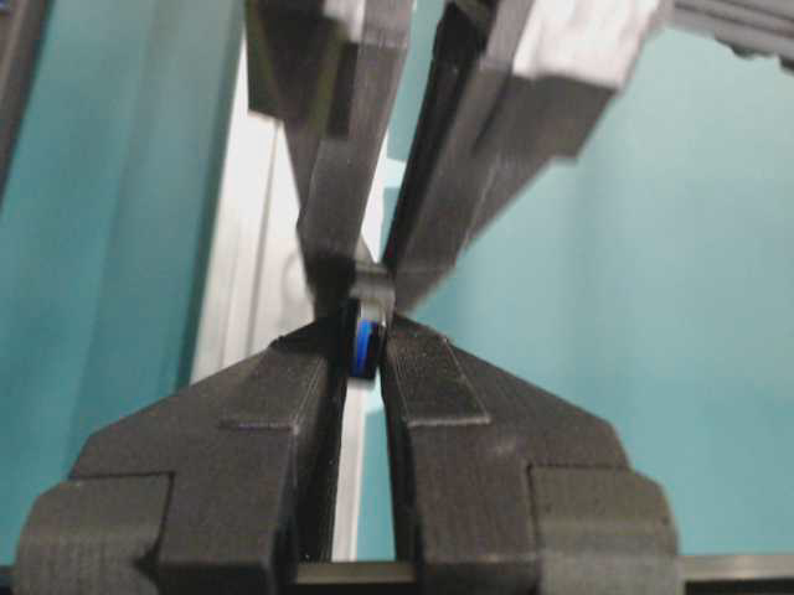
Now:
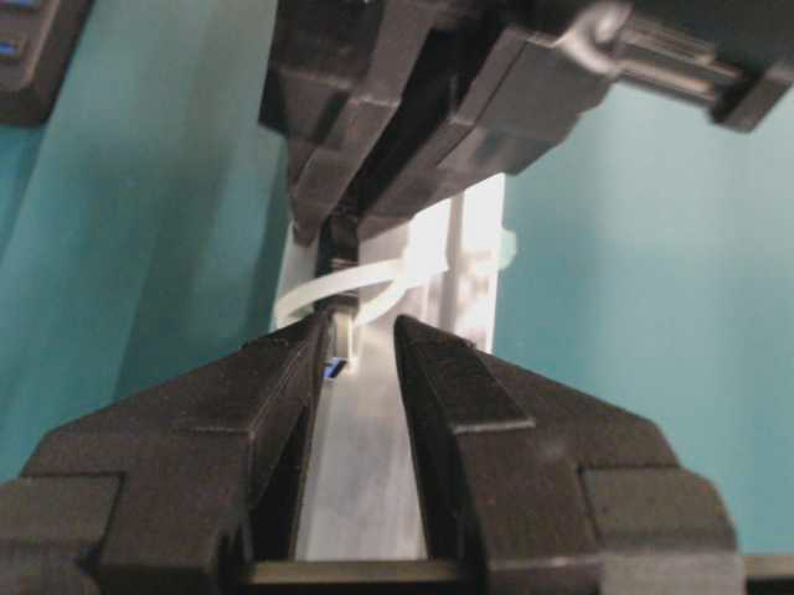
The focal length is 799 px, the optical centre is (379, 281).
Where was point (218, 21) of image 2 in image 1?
[137, 184]
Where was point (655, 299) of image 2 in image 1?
hidden
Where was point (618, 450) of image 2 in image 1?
on the gripper
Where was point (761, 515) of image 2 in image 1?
out of view
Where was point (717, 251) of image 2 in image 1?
[573, 381]
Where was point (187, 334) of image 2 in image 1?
hidden
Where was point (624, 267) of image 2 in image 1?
hidden
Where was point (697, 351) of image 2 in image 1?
hidden
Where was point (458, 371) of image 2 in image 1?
on the gripper
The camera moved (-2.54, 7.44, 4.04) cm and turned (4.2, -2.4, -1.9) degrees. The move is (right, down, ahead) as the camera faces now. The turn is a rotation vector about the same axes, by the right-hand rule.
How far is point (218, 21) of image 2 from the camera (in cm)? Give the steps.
Same point in image 1: (137, 184)
Lens distortion: small
Corrected for the turn = (137, 184) rotated by (-4.2, 2.4, 1.9) degrees = (177, 237)
Parallax in y = 237 - 21 = 216 px
Pixels from centre = 237 - 281 = -44 px
Depth = (focal length × move down - pixels from centre × move ahead) / parallax = (799 × 7.44 - (-44) × 4.04) / 216 = (5944.56 - (-177.76)) / 216 = 6122.32 / 216 = 28.3 cm
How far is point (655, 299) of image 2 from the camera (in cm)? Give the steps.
Same point in image 1: hidden, so can't triangulate
Depth by eye ≈ 25.5 cm
